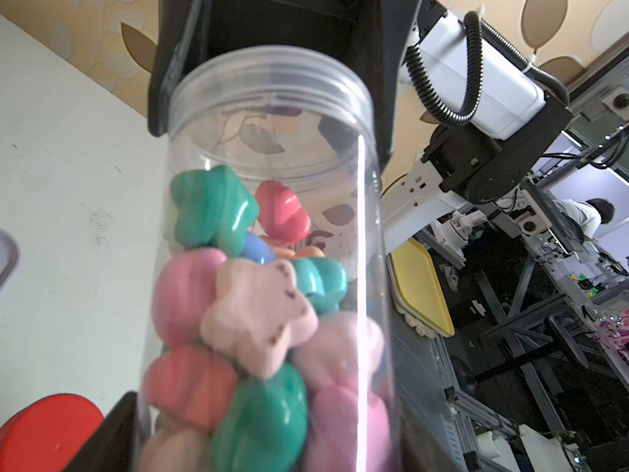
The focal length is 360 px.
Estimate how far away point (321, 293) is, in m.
0.082
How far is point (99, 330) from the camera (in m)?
0.412
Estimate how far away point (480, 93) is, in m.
0.327
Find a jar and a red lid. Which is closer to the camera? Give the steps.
Jar: pixel (288, 362), depth ≈ 7.7 cm
Red lid: pixel (40, 437), depth ≈ 22.2 cm
Depths: 7.7 < 22.2
Closer to the camera: jar
